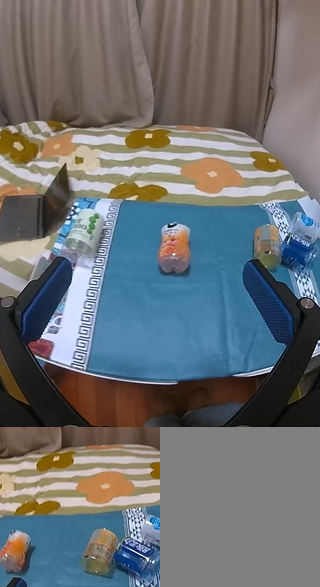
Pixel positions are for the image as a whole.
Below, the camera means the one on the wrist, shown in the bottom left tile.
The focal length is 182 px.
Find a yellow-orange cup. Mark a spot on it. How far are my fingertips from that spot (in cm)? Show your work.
Where the fingertips would meet: pixel (103, 578), depth ≈ 12.9 cm
Yellow-orange cup: pixel (100, 550), depth ≈ 34.7 cm
Forward = object depth - fingertip depth = 34.7 - 12.9 = 21.8 cm
Right of the fingertips ≈ -0.4 cm
Down from the fingertips ≈ 0.6 cm
Distance = √(forward² + right² + down²) = √(21.8² + (-0.4)² + 0.6²) = 21.8 cm
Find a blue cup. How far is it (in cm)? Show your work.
Pixel: (137, 557)
Opposite edges: (117, 548), (157, 568)
Apparent size = √((157 - 117)² + (568 - 548)²) = 45 px
True size ≈ 8.6 cm
Depth = focal length · true size / apparent size = 182 · 8.6 / 45 = 34.8 cm
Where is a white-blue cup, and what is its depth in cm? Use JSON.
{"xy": [159, 531], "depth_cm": 37.8}
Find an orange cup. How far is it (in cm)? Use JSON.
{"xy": [15, 551], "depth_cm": 35.9}
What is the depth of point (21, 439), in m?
1.272
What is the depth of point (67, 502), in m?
0.854
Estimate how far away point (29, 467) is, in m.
1.108
